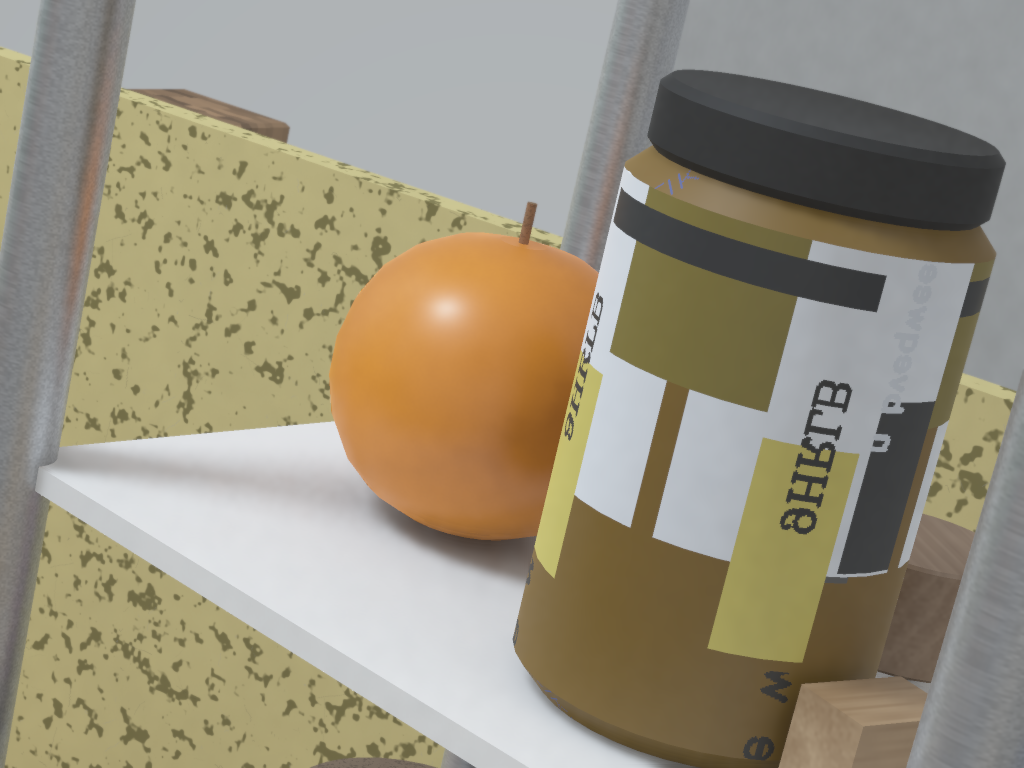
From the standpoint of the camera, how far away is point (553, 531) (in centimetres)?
44.2

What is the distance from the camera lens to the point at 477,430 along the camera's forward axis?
0.497 metres

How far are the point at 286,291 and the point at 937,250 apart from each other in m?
0.599

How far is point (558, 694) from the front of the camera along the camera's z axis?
437 millimetres

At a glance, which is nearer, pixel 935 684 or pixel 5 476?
pixel 935 684

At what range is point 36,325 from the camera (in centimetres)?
50.4

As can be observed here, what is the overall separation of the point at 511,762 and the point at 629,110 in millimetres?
273

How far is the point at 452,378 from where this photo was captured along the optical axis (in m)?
0.496

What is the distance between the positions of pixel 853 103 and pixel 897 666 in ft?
0.452

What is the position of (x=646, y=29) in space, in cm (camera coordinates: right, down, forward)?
(4.0, -10.5, 63.5)

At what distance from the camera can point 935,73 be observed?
4.329m

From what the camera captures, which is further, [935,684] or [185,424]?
[185,424]

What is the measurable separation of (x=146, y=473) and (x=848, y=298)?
0.202 metres

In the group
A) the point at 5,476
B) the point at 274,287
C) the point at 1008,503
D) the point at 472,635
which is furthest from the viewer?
the point at 274,287

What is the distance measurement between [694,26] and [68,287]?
4.836 metres

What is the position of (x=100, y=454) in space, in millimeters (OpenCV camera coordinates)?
(-102, 18, 535)

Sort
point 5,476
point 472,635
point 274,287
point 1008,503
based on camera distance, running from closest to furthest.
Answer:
point 1008,503, point 472,635, point 5,476, point 274,287

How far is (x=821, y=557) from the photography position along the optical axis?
1.370 feet

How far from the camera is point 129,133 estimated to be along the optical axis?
101.4 centimetres

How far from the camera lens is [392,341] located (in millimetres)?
504

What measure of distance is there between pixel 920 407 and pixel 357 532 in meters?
0.159

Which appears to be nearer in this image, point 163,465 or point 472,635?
point 472,635

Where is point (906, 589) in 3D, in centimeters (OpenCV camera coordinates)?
(9.2, 4.8, 50.1)
